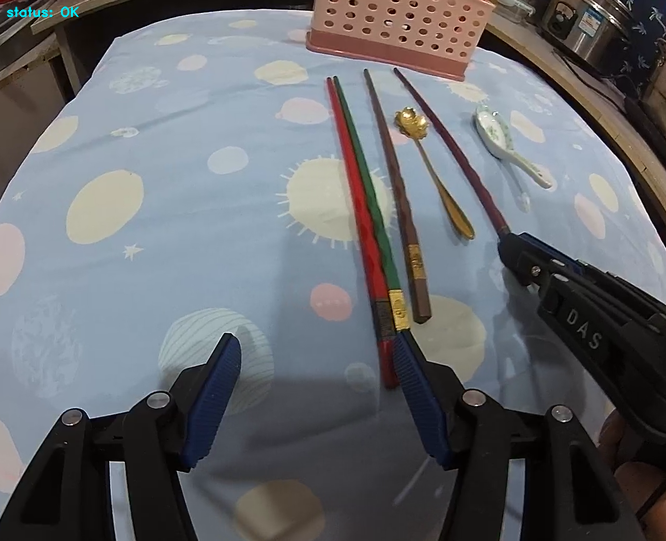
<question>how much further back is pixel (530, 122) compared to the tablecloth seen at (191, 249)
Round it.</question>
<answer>14 centimetres.</answer>
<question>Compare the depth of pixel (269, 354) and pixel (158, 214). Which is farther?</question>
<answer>Pixel (158, 214).</answer>
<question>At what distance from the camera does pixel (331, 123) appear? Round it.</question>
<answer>21 centimetres.</answer>
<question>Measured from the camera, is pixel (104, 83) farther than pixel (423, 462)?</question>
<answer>Yes.</answer>
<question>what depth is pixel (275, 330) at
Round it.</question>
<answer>13 centimetres.</answer>
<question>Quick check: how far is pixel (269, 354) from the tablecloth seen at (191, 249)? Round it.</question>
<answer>6 centimetres.</answer>
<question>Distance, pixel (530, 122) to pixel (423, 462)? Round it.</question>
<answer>35 centimetres.</answer>
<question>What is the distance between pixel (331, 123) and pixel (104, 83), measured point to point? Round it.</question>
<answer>23 centimetres.</answer>
